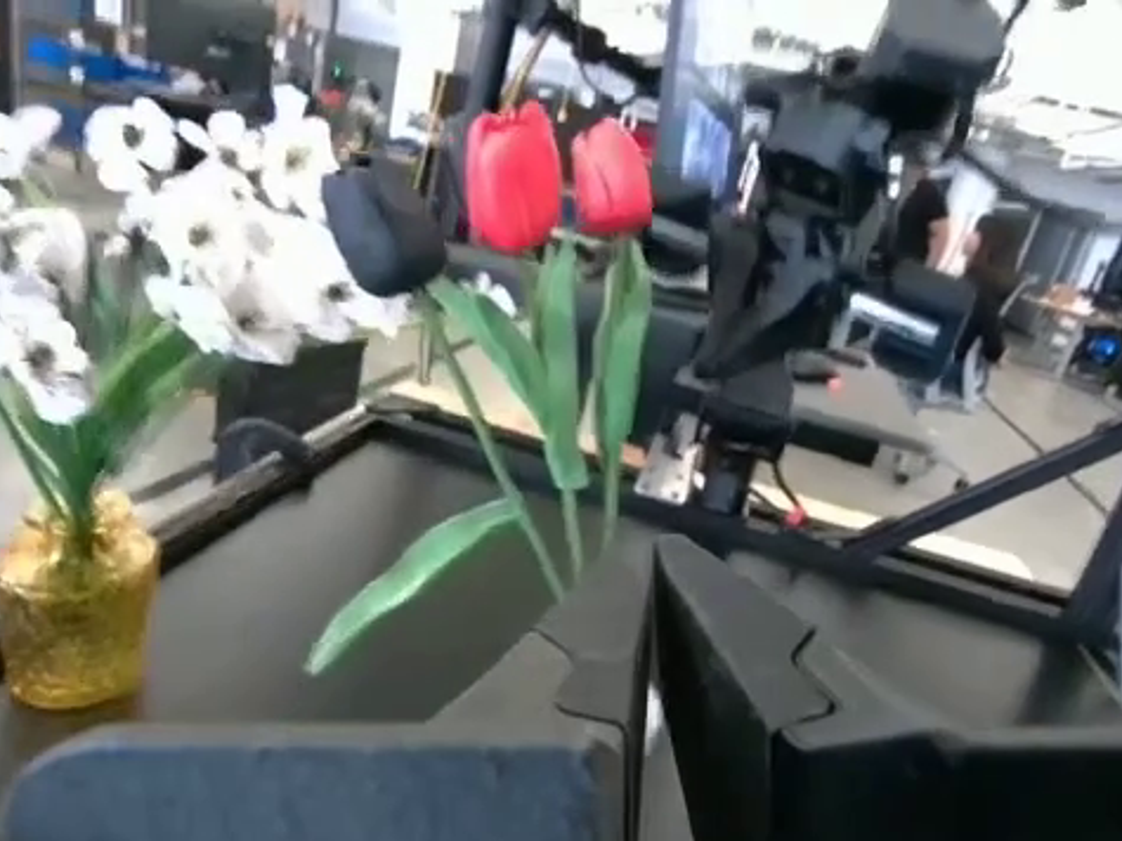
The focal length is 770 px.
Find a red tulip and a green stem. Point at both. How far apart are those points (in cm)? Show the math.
Red tulip: pixel (511, 138), depth ≈ 25.0 cm
Green stem: pixel (431, 310), depth ≈ 27.6 cm
Offset in the image plane ≈ 6.1 cm
Depth offset = 27.6 − 25.0 = 2.6 cm
Distance = √(offset in the image plane² + depth offset²) = √(6.1² + 2.6²) = 6.6 cm
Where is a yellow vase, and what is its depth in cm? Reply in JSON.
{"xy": [69, 601], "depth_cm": 36.3}
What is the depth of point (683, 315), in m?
1.050
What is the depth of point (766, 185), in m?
0.403
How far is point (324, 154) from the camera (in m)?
0.305
